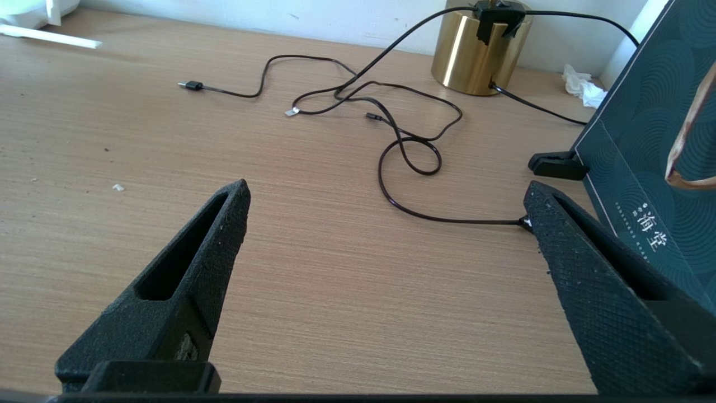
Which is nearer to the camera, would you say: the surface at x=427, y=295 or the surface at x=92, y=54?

The surface at x=427, y=295

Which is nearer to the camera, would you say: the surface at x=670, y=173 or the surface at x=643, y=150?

The surface at x=670, y=173

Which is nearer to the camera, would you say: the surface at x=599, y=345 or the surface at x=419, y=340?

The surface at x=599, y=345

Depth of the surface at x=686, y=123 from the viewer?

29 centimetres

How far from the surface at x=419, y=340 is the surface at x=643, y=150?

28 centimetres

